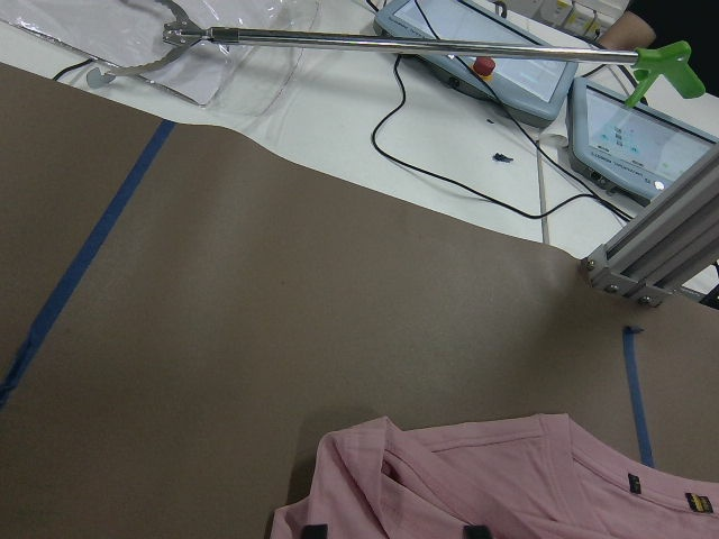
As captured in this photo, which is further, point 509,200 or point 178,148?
point 509,200

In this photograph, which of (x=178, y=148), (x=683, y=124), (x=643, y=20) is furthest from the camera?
(x=643, y=20)

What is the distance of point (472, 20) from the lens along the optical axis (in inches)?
32.39

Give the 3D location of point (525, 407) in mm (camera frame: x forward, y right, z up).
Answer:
(359, 113, -92)

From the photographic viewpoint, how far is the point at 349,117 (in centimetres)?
64.8

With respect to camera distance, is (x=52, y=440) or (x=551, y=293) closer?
(x=52, y=440)

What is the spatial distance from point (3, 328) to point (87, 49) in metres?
0.413

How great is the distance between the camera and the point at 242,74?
62.9cm

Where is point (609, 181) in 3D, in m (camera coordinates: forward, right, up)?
(0.709, 0.339, 0.124)

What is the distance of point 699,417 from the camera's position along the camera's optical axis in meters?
0.400

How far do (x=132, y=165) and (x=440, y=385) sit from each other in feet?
0.874

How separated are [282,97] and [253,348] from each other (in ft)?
1.326

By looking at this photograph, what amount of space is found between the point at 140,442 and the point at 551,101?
69.7 cm

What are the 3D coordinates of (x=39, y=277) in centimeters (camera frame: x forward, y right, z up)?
(30.7, -18.9, -0.3)

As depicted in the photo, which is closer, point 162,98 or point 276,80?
point 162,98

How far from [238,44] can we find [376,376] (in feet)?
1.509

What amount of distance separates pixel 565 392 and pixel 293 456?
20.3cm

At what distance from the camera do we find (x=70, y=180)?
351 mm

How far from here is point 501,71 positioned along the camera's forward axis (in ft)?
2.467

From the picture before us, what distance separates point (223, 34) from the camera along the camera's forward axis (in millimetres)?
602

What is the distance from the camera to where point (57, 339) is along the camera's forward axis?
0.952ft

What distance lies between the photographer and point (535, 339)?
0.395 m

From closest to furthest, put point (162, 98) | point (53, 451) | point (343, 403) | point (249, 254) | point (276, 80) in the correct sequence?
point (53, 451)
point (343, 403)
point (249, 254)
point (162, 98)
point (276, 80)
